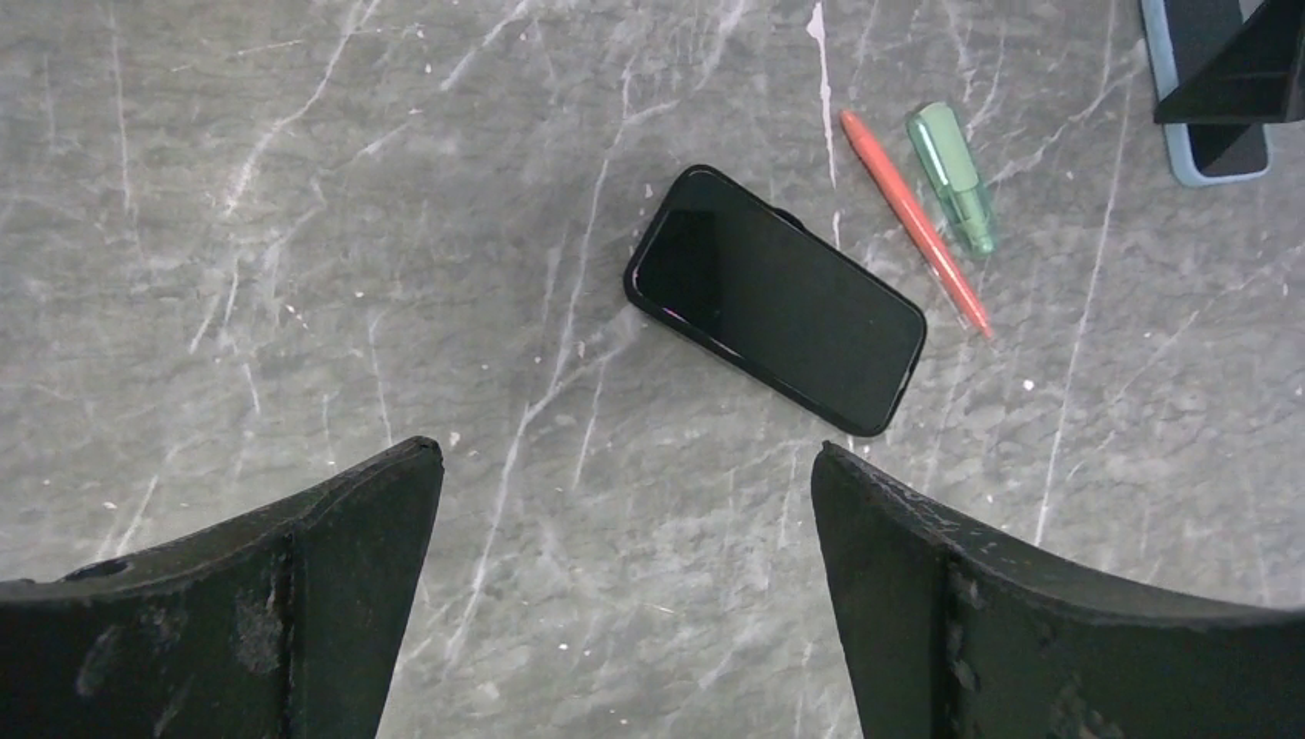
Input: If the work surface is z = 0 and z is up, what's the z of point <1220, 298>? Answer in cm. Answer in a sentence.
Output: Its height is 0.0 cm.
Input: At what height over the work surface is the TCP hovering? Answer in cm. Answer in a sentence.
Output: I'd estimate 15.0 cm.
